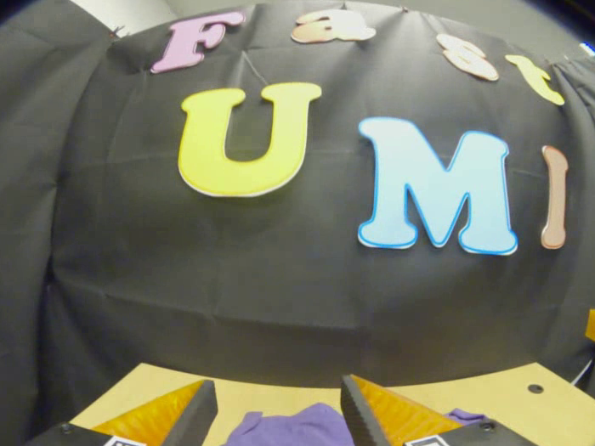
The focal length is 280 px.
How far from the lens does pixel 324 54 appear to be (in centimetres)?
62.8

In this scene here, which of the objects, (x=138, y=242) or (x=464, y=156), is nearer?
(x=464, y=156)

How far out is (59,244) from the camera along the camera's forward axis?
2.093 feet

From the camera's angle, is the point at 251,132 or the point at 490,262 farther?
the point at 251,132

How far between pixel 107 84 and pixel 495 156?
4.151ft

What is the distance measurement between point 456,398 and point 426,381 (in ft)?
0.334

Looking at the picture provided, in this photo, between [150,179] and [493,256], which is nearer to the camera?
[493,256]

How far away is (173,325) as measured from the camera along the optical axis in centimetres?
55.7

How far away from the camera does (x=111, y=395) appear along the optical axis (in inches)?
13.48

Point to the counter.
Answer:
(525,414)

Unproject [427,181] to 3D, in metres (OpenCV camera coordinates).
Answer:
(0.270, -0.105, 0.518)

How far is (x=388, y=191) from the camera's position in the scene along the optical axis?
0.535 metres

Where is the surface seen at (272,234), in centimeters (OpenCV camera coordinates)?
(-5.2, 2.8, 56.5)

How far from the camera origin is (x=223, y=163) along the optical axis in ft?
1.992

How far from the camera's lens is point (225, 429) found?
0.329 metres

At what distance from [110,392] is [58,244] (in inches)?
23.63

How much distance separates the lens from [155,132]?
0.650 metres

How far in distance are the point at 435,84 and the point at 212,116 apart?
0.588 metres
